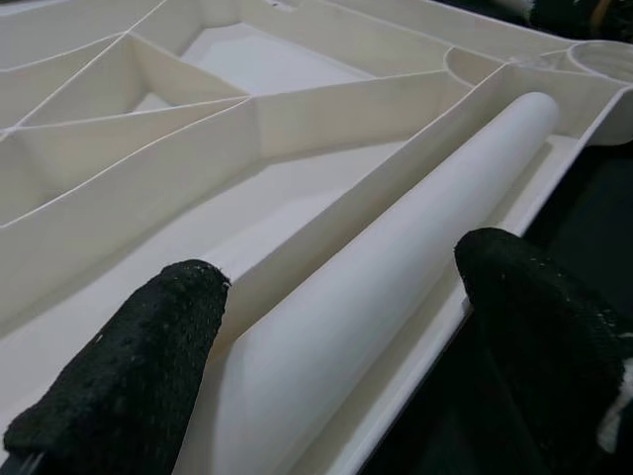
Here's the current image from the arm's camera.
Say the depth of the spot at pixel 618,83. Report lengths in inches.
about 7.8in
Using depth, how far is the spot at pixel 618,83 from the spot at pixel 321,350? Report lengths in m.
about 0.207m
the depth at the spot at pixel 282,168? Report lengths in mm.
about 190mm
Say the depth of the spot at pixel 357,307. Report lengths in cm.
about 10.1cm
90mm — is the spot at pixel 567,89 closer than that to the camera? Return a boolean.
false
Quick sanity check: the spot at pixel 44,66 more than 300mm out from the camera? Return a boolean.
false
